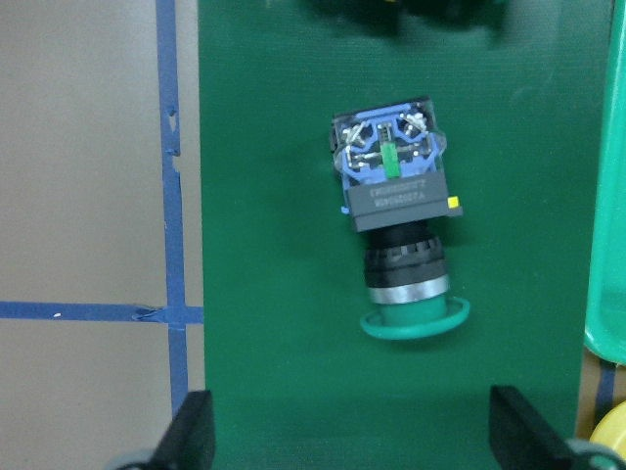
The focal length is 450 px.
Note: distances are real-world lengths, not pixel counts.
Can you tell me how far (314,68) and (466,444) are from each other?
0.158m

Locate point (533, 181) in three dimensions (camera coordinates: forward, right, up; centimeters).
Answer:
(16.9, 8.1, 2.0)

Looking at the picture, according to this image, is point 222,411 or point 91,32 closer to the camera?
point 222,411

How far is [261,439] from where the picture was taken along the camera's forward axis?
0.605 ft

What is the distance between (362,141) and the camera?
158 millimetres

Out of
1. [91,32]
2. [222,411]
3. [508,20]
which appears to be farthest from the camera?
[91,32]

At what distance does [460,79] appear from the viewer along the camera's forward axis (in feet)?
0.543

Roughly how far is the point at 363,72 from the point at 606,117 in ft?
0.419

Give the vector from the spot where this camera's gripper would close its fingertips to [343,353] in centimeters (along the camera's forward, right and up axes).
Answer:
(1.9, 0.0, 1.1)

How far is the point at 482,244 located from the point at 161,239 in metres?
0.165

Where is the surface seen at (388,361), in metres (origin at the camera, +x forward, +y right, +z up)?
(0.179, 0.029, -0.050)

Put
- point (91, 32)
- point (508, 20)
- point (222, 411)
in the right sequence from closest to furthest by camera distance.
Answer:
point (508, 20)
point (222, 411)
point (91, 32)

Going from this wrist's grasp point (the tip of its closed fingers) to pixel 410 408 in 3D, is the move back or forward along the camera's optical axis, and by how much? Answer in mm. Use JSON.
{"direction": "forward", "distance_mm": 21}

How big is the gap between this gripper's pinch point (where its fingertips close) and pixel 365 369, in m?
0.022

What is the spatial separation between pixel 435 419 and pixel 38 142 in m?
0.240

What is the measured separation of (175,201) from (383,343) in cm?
13.5

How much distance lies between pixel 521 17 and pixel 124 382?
0.859 ft

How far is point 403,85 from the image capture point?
0.546ft

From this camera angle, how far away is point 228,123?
0.170 meters

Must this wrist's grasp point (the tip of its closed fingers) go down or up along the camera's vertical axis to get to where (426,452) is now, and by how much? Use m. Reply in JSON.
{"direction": "down", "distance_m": 0.030}

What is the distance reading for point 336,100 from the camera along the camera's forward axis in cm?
16.8

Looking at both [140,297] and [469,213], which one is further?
[140,297]

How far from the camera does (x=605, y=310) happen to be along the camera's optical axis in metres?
0.241

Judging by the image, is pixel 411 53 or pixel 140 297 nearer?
pixel 411 53

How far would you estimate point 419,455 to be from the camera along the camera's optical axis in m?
0.184

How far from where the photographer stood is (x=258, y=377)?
0.594ft

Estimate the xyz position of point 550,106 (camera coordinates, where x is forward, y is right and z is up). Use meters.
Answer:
(0.166, 0.086, 0.047)
